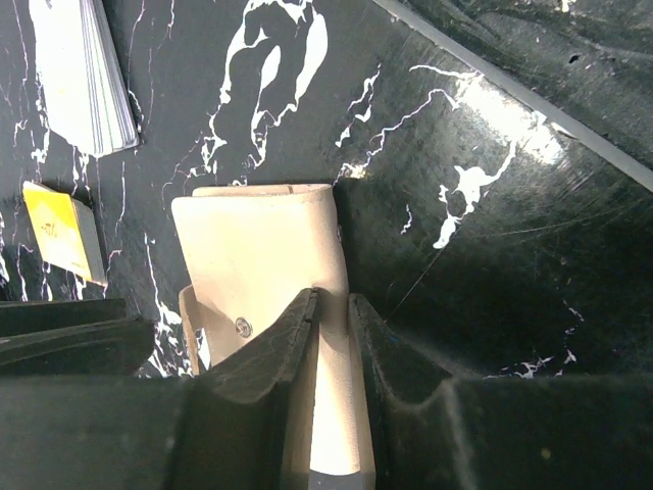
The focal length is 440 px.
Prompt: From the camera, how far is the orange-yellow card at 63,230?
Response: about 28.2 cm

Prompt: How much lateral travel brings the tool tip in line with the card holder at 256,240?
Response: 2.7 cm left

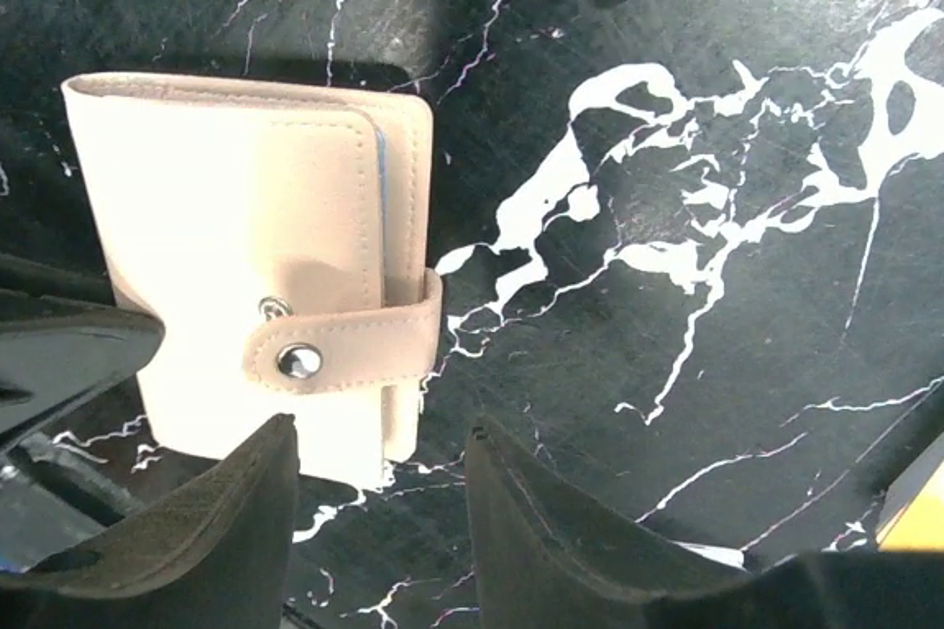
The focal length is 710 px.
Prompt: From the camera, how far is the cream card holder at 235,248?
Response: about 16.4 cm

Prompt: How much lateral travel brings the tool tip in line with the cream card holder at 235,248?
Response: 3.3 cm left

